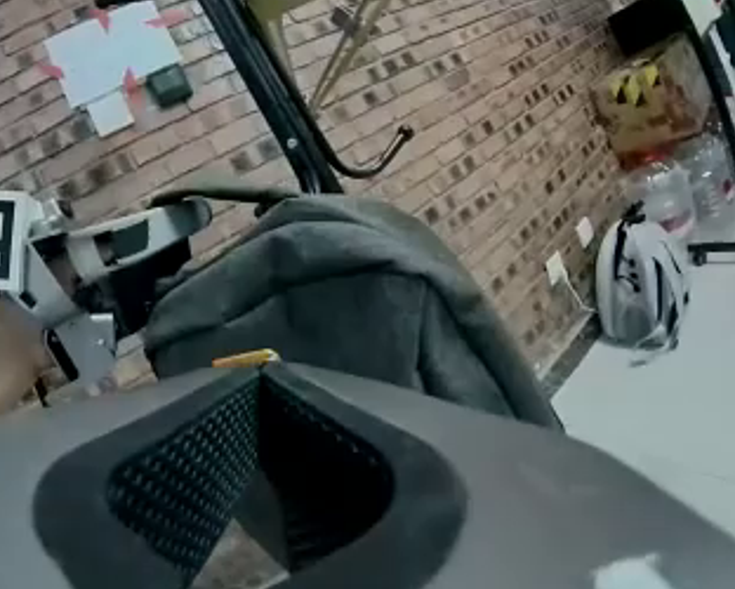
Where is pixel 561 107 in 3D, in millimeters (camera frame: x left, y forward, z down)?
(-784, 1223, -657)

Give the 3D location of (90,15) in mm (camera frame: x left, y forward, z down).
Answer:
(631, 492, -636)

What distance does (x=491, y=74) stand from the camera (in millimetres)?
1043

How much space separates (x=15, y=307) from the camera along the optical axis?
0.180 meters

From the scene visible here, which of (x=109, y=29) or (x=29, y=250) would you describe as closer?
(x=29, y=250)

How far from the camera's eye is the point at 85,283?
7.75 inches

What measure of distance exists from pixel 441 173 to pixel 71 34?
1.044 metres

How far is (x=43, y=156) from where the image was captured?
20.38 inches

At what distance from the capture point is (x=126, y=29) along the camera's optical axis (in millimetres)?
541

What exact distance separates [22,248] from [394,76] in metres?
0.975

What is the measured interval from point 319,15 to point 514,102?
72.2cm

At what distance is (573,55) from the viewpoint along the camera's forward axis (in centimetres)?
126.4

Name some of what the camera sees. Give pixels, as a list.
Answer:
- bag (340, 281)

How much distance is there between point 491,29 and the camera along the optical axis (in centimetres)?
103.6

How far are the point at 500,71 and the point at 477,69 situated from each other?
4.51 inches

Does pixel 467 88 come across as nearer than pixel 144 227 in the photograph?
No

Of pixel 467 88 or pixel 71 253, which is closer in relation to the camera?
pixel 71 253

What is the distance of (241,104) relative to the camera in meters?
0.703
